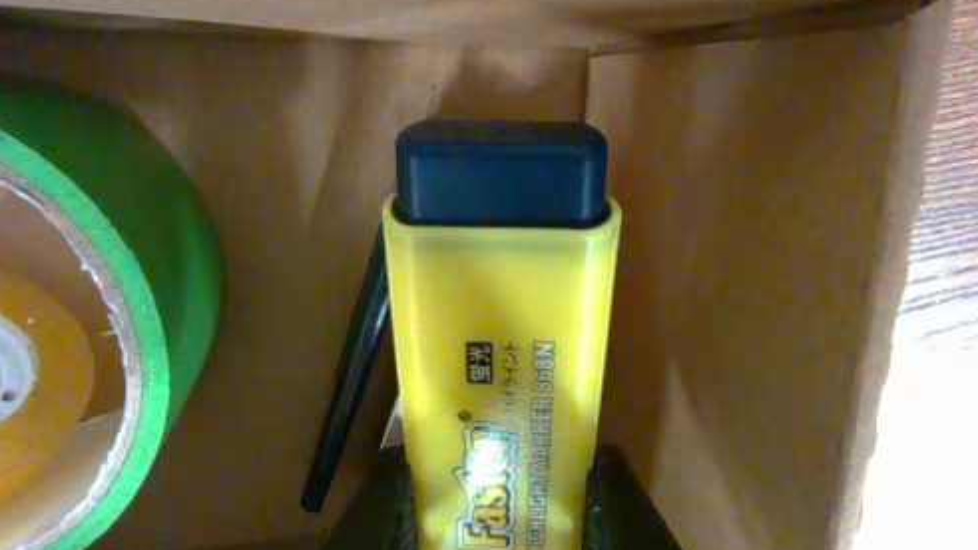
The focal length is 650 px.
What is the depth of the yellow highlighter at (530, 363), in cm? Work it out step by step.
True size: about 2.4 cm
Endpoints: (399, 363), (602, 363)
Apparent size = 602 - 399 = 203 px
Depth = focal length * true size / apparent size = 650 * 2.4 / 203 = 7.7 cm
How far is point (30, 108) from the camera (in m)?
0.109
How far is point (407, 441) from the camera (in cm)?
8.3
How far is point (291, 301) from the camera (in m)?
0.157
